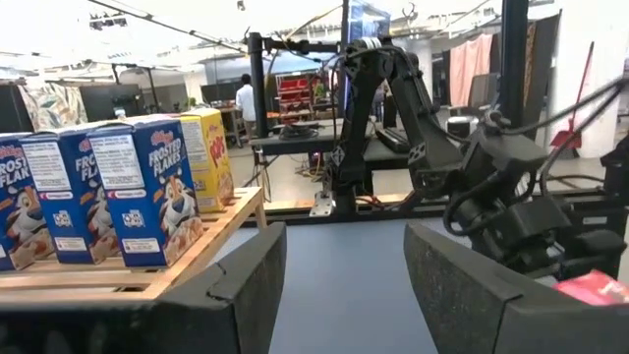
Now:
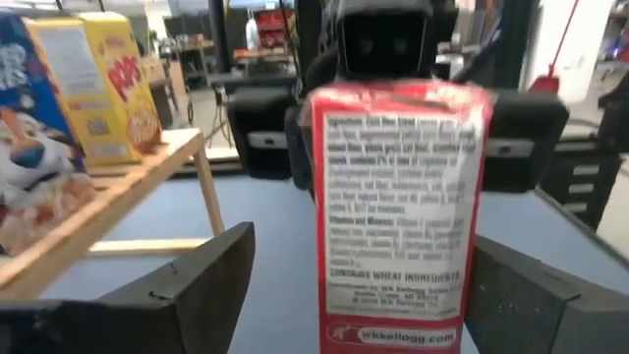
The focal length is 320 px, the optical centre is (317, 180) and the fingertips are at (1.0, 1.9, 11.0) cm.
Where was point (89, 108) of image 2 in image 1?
[195, 173]
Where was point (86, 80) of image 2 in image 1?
[196, 154]
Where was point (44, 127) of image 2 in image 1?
[185, 186]
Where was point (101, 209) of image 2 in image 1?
[210, 242]
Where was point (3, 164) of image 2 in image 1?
[169, 210]
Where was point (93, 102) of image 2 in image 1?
[198, 168]
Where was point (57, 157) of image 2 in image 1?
[189, 206]
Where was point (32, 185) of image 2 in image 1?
[178, 223]
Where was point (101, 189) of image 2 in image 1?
[205, 229]
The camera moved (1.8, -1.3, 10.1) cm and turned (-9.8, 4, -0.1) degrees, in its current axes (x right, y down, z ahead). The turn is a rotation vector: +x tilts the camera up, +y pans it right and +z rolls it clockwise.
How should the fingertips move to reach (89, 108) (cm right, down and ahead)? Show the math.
In image 1: (195, 173)
Lens distortion: small
Corrected for the turn = (195, 173) rotated by (9.8, -4, 0.1) degrees = (166, 116)
Disparity in x = 166 - 89 = 77 px
Pixels from centre = 166 - 317 = -151 px
Depth = (focal length · move right - pixels from centre · move ahead) / disparity = (320 · 1.8 - (-151) · 10.1) / 77 = (576 - (-1525.1)) / 77 = 2101.1 / 77 = 27.3 cm
Right of the camera ≈ -19.6 cm
Down from the camera ≈ -6.2 cm
From the fingertips = (right, down, depth) - fingertips = (-19.6, -6.2, 27.3) - (1.0, 1.9, 11.0) = (-20.6, -8.1, 16.3) cm
Is that point where the fingertips would close? no
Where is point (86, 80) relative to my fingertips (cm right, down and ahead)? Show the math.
In image 1: (196, 154)
Lens distortion: small
Corrected for the turn = (196, 154) rotated by (9.8, -4, 0.1) degrees = (166, 96)
Disparity in x = 166 - 86 = 80 px
Pixels from centre = 166 - 317 = -151 px
Depth = (focal length · move right - pixels from centre · move ahead) / disparity = (320 · 1.8 - (-151) · 10.1) / 80 = (576 - (-1525.1)) / 80 = 2101.1 / 80 = 26.3 cm
Right of the camera ≈ -19.2 cm
Down from the camera ≈ -8.4 cm
From the fingertips = (right, down, depth) - fingertips = (-19.2, -8.4, 26.3) - (1.0, 1.9, 11.0) = (-20.2, -10.3, 15.3) cm
Is that point where the fingertips would close? no
